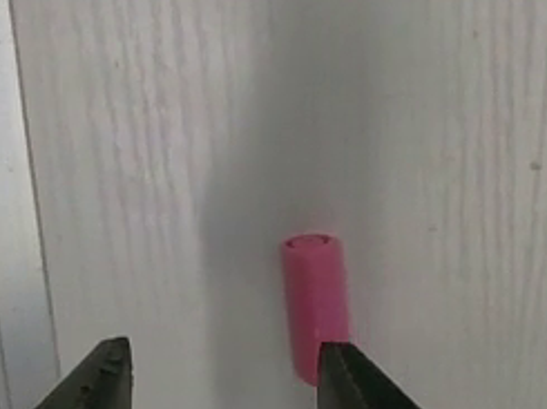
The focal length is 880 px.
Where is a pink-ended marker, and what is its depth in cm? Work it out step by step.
Pixel: (315, 273)
Edges: (286, 312), (346, 306)
Span in pixels = sqrt((346 - 286)^2 + (312 - 306)^2) = 60 px
Actual span ≈ 1.3 cm
Distance from the camera = focal length * actual span / span in pixels = 880 * 1.3 / 60 = 19.1 cm
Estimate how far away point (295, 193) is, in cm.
18.3
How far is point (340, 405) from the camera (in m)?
0.117
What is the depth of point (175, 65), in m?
0.177
